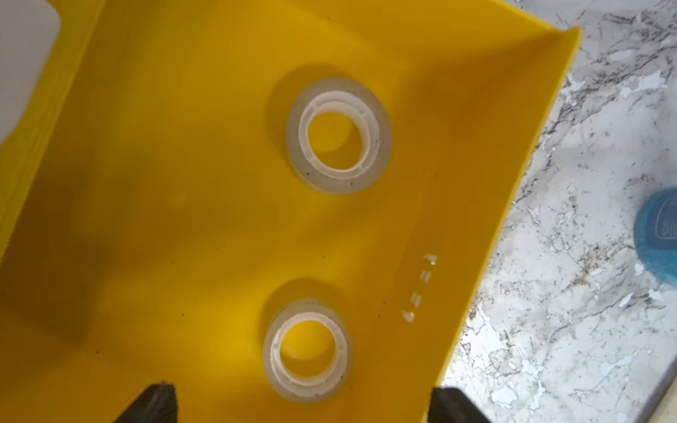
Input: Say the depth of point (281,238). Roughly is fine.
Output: Somewhere near 9 inches.
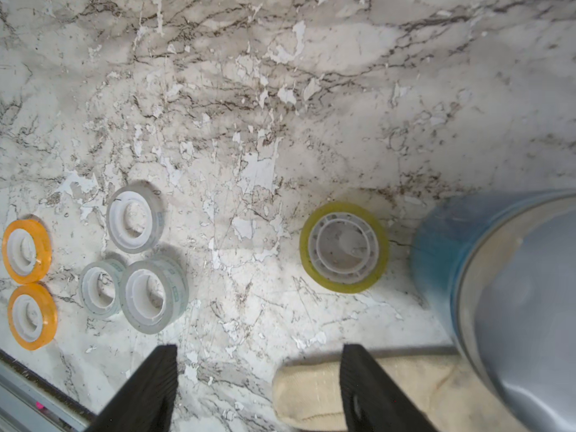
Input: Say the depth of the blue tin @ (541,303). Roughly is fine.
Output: Somewhere near 3 inches.
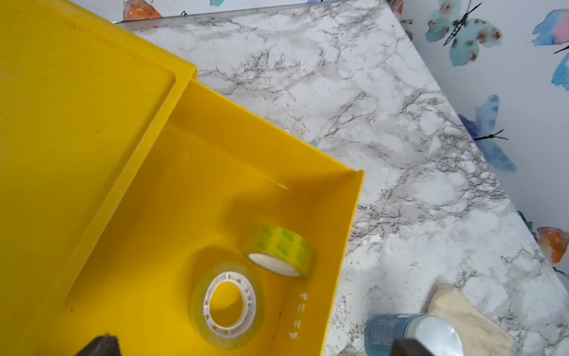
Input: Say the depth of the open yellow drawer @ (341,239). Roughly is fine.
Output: Somewhere near 7 inches.
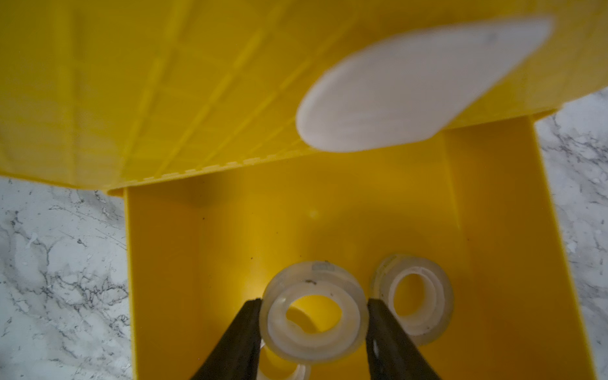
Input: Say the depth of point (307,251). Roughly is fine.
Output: Somewhere near 6 inches.
